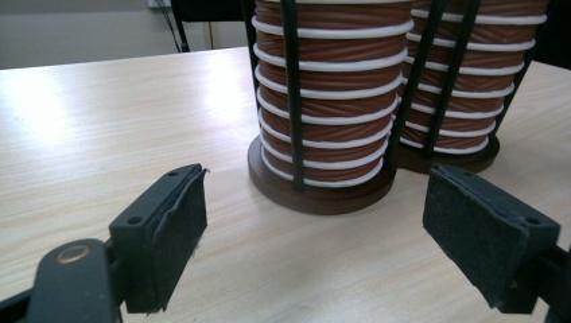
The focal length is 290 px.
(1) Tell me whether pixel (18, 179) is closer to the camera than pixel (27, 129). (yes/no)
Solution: yes
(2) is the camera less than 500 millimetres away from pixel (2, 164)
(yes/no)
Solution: yes
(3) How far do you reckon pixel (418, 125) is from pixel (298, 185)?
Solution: 101 millimetres
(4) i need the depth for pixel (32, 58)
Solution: About 1283 millimetres.
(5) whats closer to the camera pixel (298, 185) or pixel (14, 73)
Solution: It looks like pixel (298, 185) is nearer.
